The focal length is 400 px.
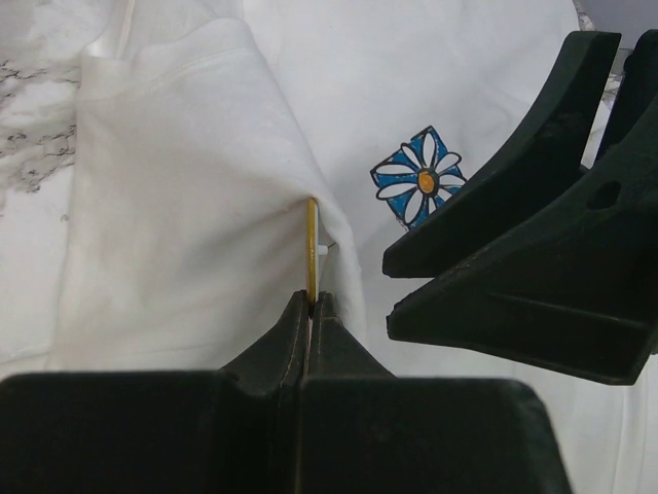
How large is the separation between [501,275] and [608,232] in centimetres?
3.2

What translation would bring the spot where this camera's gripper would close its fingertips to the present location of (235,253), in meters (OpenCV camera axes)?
(-0.039, -0.018, 0.040)

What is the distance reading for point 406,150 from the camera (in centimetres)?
30.7

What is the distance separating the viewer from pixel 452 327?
0.141 meters

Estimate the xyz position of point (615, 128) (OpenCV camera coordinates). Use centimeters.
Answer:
(10.4, -4.5, 14.6)

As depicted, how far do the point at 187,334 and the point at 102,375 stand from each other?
17.6 centimetres

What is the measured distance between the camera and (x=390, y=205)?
11.51 inches

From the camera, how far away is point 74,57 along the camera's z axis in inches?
9.15

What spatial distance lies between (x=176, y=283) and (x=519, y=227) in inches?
6.18

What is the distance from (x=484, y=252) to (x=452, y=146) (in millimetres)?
212

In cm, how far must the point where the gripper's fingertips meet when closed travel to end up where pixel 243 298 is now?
5.6

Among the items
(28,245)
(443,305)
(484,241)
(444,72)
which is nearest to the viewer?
(443,305)

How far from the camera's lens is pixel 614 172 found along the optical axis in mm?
113

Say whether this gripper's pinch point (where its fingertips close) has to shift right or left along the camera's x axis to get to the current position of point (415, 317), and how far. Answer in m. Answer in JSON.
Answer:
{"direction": "right", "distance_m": 0.036}

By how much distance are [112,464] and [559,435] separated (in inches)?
14.33

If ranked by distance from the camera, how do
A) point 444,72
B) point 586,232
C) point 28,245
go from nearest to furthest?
1. point 586,232
2. point 28,245
3. point 444,72

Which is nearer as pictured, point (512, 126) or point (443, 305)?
point (443, 305)

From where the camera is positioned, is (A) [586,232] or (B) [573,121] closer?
(A) [586,232]

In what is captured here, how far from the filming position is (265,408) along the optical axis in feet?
0.144

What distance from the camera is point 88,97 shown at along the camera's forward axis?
0.727ft

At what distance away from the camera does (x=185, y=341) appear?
199mm

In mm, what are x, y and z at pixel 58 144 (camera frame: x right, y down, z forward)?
(-152, -59, 221)

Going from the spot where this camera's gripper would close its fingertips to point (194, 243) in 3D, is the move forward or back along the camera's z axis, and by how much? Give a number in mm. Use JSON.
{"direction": "forward", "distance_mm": 44}

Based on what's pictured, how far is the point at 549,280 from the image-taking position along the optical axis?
129mm

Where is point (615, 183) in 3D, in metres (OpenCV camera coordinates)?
(0.079, -0.019, 0.112)

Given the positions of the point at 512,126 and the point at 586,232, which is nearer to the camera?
the point at 586,232

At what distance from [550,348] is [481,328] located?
0.081 feet
